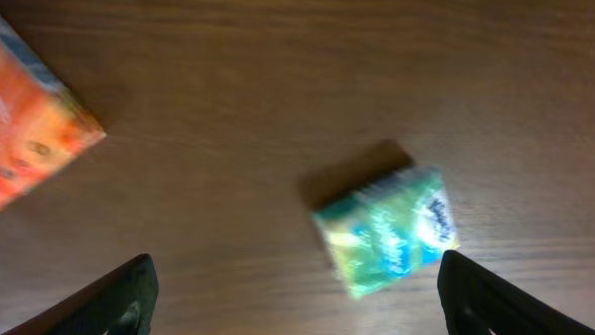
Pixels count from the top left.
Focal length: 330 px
### If a gripper meant to grasp the rightmost of the orange tissue pack or the green packet at (x=387, y=230) in the image slipped onto the other one, which did it end up grasping?
The orange tissue pack.

### If image x increased to the left instead, would the x of the green packet at (x=387, y=230) minus the x of the orange tissue pack be positive or negative?
Negative.

### If the photo were read like a map with north at the top, which of the green packet at (x=387, y=230) or the orange tissue pack would be further north?
The orange tissue pack.

### If the picture loses rows of pixels from its bottom, does the green packet at (x=387, y=230) outlast the orange tissue pack?
No.

